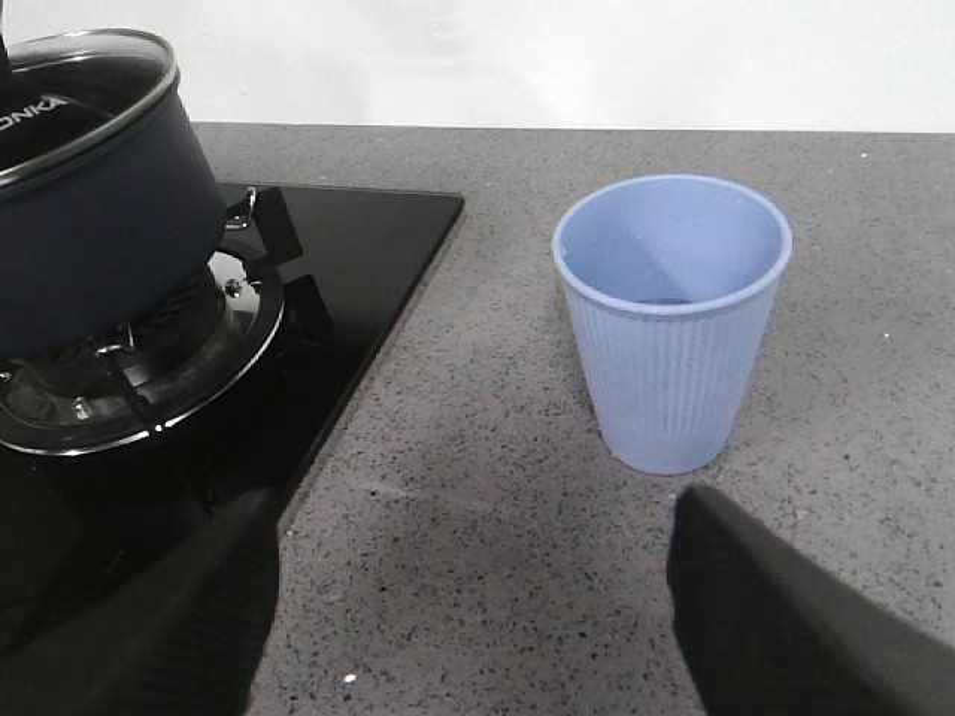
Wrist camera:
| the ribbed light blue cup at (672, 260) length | 0.118 m |
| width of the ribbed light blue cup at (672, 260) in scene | 0.075 m |
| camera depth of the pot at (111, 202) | 0.315 m |
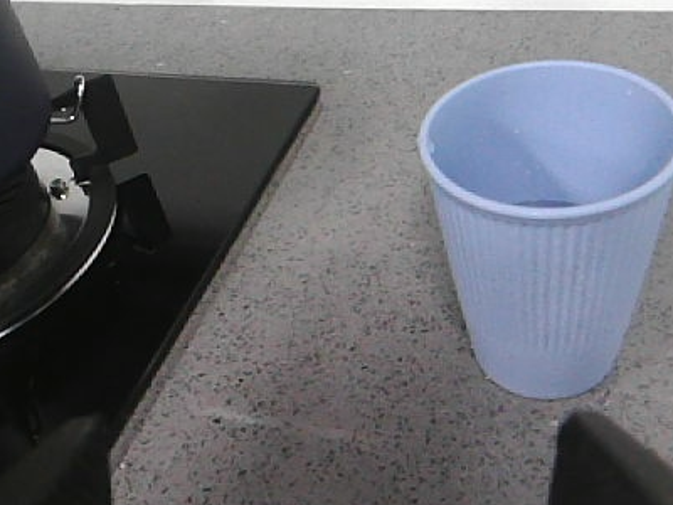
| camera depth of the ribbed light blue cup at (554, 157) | 0.311 m |
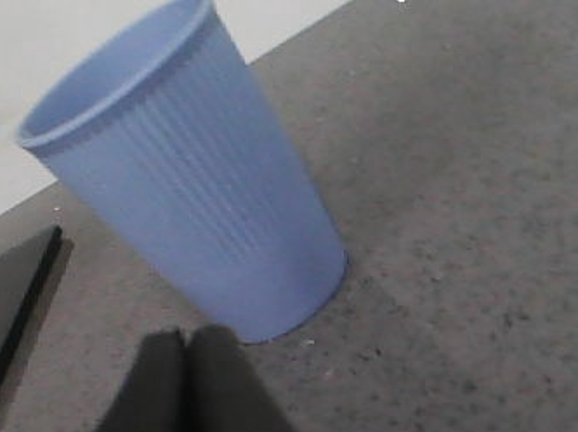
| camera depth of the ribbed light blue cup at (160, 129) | 0.256 m |
